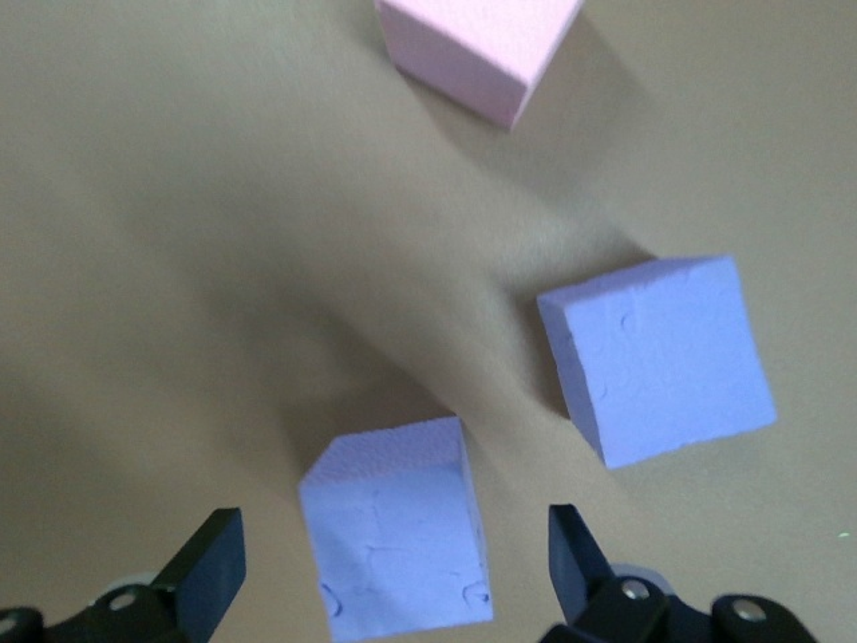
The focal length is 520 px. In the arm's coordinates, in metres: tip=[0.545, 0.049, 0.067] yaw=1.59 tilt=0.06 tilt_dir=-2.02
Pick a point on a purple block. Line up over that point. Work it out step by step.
Purple block: pixel (388, 498)
Spot straight below the gripper: (403, 489)
Error right in the picture ≈ -0.005 m
Error up in the picture ≈ -0.004 m
Picture right, in the arm's axes = (cos(yaw), sin(yaw)) = (cos(1.59), sin(1.59)) = (-0.019, 1.000)
Picture up, in the arm's axes = (-sin(yaw), cos(yaw)) = (-1.000, -0.019)
Move = error right × picture right + error up × picture up = -0.005 × (-0.019, 1.000) + (-0.004) × (-1.000, -0.019) = (0.004, -0.005) m
Target = tip + move = (0.545, 0.049) + (0.004, -0.005) = (0.549, 0.044) m
Length of the move = √(0.004² + (-0.005)²) = 0.006 m
Lined up to begin with (within 0.02 m)? 0.006 < 0.02, so yes
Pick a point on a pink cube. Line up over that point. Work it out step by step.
Pink cube: pixel (484, 52)
Spot straight below the gripper: (403, 489)
Error right in the picture ≈ 0.029 m
Error up in the picture ≈ 0.144 m
Picture right, in the arm's axes = (cos(yaw), sin(yaw)) = (cos(1.59), sin(1.59)) = (-0.019, 1.000)
Picture up, in the arm's axes = (-sin(yaw), cos(yaw)) = (-1.000, -0.019)
Move = error right × picture right + error up × picture up = 0.029 × (-0.019, 1.000) + 0.144 × (-1.000, -0.019) = (-0.145, 0.026) m
Target = tip + move = (0.545, 0.049) + (-0.145, 0.026) = (0.400, 0.075) m
Length of the move = √((-0.145)² + 0.026²) = 0.147 m
Lined up to begin with (within 0.02 m)? 0.147 ≥ 0.02, so no
